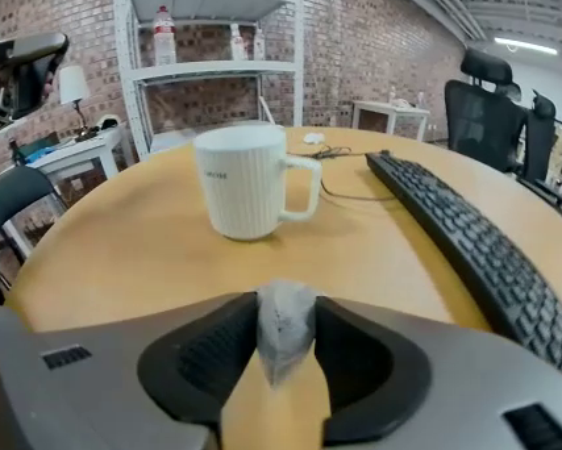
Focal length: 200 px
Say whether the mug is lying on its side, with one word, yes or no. No
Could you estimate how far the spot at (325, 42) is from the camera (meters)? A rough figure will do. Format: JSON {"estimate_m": 1.34}
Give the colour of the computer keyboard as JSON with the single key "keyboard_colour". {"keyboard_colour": "black"}
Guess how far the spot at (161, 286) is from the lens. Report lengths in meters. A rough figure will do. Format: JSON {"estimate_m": 0.16}
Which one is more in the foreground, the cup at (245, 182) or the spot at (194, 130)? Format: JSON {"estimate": "cup at (245, 182)"}
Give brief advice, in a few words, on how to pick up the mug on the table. Grip the handle, keep it level
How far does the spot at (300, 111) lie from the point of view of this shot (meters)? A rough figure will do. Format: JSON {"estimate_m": 1.09}
